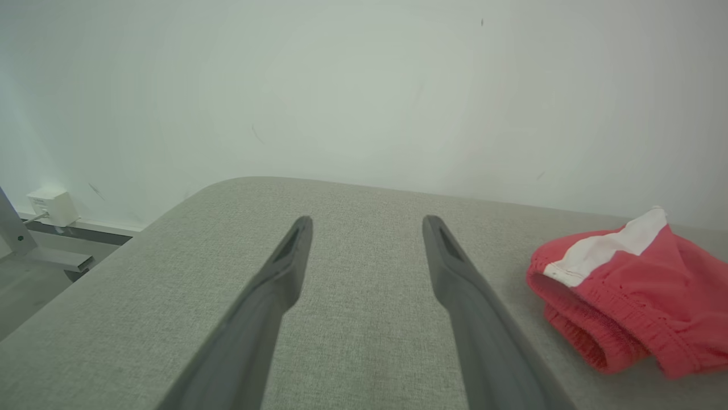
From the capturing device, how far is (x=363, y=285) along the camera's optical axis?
0.791ft

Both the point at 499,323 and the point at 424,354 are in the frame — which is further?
the point at 424,354

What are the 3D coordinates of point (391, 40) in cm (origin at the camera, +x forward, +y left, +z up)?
(46.3, -4.4, 29.8)

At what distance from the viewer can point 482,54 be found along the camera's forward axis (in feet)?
1.504

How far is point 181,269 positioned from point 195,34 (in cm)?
46.7

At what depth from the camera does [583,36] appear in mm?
428

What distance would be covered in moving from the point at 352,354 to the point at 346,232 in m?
0.141

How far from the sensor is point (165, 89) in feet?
1.776

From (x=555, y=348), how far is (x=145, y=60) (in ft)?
2.519

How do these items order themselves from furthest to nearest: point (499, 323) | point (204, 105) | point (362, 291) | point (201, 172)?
point (201, 172) > point (204, 105) > point (362, 291) > point (499, 323)

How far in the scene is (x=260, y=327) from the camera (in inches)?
2.63

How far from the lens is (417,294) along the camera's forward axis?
0.769 ft

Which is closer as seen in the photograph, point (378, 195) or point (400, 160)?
point (378, 195)

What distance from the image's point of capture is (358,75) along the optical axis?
0.495 meters

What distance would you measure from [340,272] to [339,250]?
3.1 cm

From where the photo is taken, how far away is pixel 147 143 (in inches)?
23.67

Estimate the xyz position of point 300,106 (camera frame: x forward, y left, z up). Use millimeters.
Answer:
(530, 125, 210)
